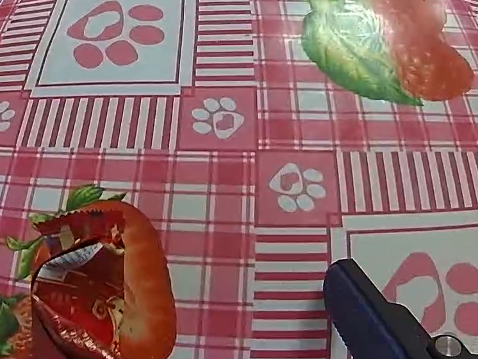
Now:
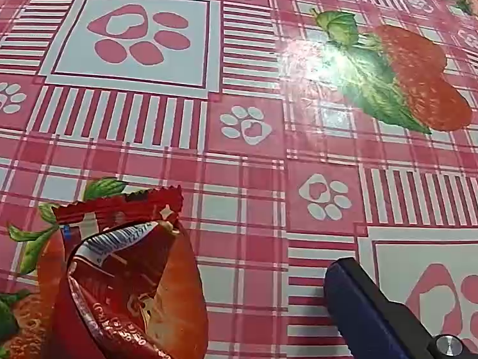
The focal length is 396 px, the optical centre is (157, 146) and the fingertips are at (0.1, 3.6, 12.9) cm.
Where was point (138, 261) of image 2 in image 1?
[100, 272]
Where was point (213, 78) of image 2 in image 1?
[186, 71]
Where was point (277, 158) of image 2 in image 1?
[248, 150]
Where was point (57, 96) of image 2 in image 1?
[42, 109]
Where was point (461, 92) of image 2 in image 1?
[461, 53]
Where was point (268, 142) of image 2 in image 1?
[240, 134]
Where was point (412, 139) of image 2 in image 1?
[399, 114]
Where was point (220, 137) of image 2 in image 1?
[192, 133]
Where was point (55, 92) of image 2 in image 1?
[39, 105]
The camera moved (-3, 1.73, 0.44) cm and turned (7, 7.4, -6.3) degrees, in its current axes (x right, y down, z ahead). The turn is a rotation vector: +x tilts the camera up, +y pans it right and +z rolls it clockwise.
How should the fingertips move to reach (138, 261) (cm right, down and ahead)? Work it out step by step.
Match in image 1: (100, 272)
Lens distortion: small
Corrected for the turn = (100, 272) rotated by (-7, -7.4, 6.3) degrees = (25, 322)
Disparity in x = 25 − 138 = -113 px
Pixels from centre = 25 − 157 = -132 px
Depth = (focal length × move right − pixels from centre × move ahead) / disparity = (396 × (-3) − (-132) × 0.44) / (-113) = (-1188 − (-58.08)) / (-113) = -1129.92 / (-113) = 10.0 cm
Right of the camera = (x − centre x) × depth / focal length = (138 − 157) × 10.0 / 396 = -0.5 cm
Down from the camera = (y − centre y) × depth / focal length = (261 − 146) × 10.0 / 396 = 2.9 cm
From the fingertips = (right, down, depth) − fingertips = (-0.5, 2.9, 10.0) − (0.1, 3.6, 12.9) = (-0.6, -0.7, -2.9) cm
Between the fingers? maybe
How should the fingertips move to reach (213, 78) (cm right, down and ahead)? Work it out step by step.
Match in image 1: (186, 71)
Lens distortion: small
Corrected for the turn = (186, 71) rotated by (-7, -7.4, 6.3) degrees = (140, 121)
Disparity in x = 140 − 213 = -73 px
Pixels from centre = 140 − 157 = -17 px
Depth = (focal length × move right − pixels from centre × move ahead) / disparity = (396 × (-3) − (-17) × 0.44) / (-73) = (-1188 − (-7.48)) / (-73) = -1180.52 / (-73) = 16.2 cm
Right of the camera = (x − centre x) × depth / focal length = (213 − 157) × 16.2 / 396 = 2.3 cm
Down from the camera = (y − centre y) × depth / focal length = (78 − 146) × 16.2 / 396 = -2.8 cm
From the fingertips = (right, down, depth) − fingertips = (2.3, -2.8, 16.2) − (0.1, 3.6, 12.9) = (2.2, -6.4, 3.3) cm
Between the fingers? no
